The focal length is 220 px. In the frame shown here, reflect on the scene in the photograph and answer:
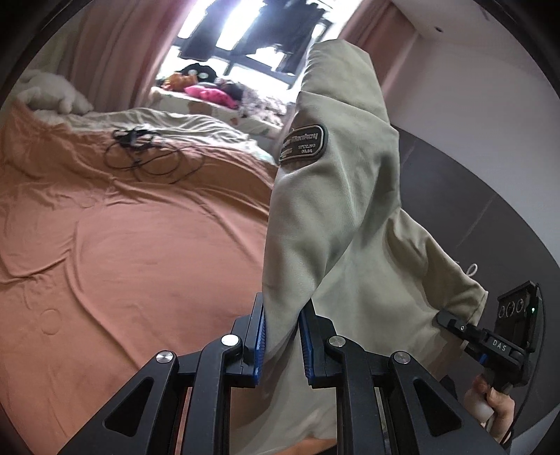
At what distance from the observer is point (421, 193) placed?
3.997ft

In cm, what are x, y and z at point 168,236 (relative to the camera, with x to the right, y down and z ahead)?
(-28.7, -1.9, 49.9)

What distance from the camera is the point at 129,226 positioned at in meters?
0.453

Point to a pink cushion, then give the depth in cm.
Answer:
[210,94], 130.0 cm

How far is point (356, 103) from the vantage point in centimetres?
11.8

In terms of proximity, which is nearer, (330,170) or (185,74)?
(330,170)

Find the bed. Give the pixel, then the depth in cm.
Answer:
[123, 244], 40.6 cm

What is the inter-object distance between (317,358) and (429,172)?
1585 millimetres

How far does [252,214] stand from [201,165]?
0.277 m

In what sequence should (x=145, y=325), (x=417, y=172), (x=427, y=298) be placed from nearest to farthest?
(x=427, y=298) → (x=145, y=325) → (x=417, y=172)

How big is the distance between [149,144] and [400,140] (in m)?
1.664

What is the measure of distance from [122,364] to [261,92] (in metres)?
1.928

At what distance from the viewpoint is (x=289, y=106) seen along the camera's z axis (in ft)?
5.622

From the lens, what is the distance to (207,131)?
100.8cm

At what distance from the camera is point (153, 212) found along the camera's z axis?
53.6 centimetres

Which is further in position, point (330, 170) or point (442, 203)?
point (442, 203)

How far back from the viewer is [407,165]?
131.5 cm

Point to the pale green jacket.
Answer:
[336,216]

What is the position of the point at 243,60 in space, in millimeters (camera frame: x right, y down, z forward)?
(-405, -1984, 1674)

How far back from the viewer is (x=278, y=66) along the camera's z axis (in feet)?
5.190
